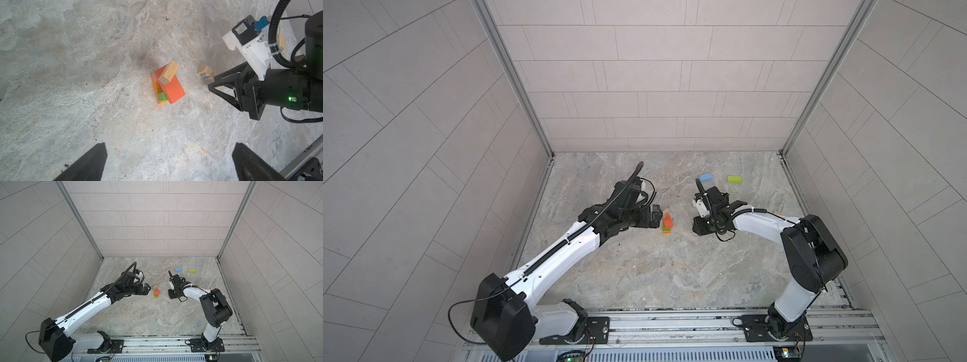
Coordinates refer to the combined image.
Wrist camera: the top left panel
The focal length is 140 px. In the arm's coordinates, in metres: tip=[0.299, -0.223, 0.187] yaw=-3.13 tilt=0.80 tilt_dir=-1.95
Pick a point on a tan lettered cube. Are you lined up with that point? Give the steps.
Tan lettered cube: pixel (206, 73)
Spot straight below the gripper: (133, 126)
Error right in the image ~ 0.151 m
Error up in the image ~ 0.101 m
Image right, in the arm's axes = (cos(yaw), sin(yaw)) = (cos(-3.13), sin(-3.13)) = (-1.000, -0.012)
Image up, in the arm's axes = (-sin(yaw), cos(yaw)) = (0.012, -1.000)
Move = error right * image right + error up * image up = 0.151 * (-1.000, -0.012) + 0.101 * (0.012, -1.000) = (-0.150, -0.103) m
New position = tip + move = (0.299, -0.223) + (-0.150, -0.103) = (0.149, -0.326) m
Length of the move = sqrt((-0.150)**2 + (-0.103)**2) = 0.182 m
Lined up (within 0.02 m)? 0.182 >= 0.02, so no
